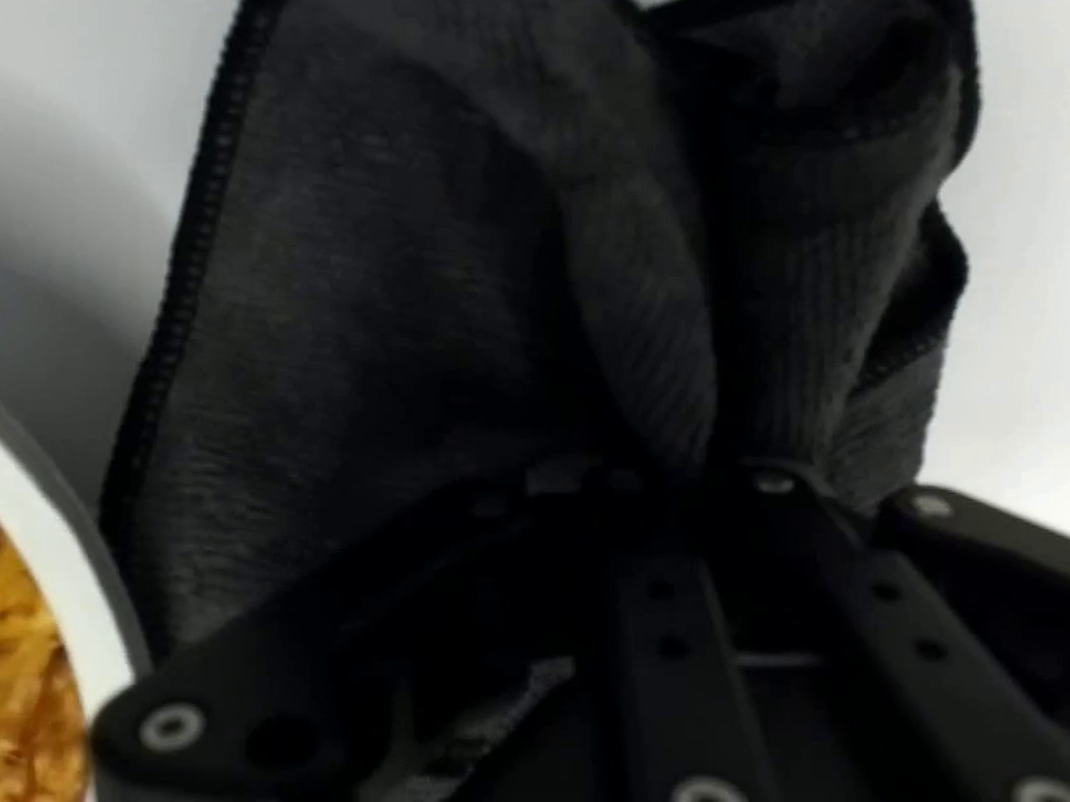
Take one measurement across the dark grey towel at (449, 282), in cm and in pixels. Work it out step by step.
Physical size ≈ 12.7 cm
Endpoints: (169, 275), (957, 295)
Size in pixels = √((957 - 169)² + (295 - 275)²) = 788 px
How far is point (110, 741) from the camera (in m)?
0.08
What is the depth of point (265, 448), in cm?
14.2
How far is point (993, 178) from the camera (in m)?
0.18
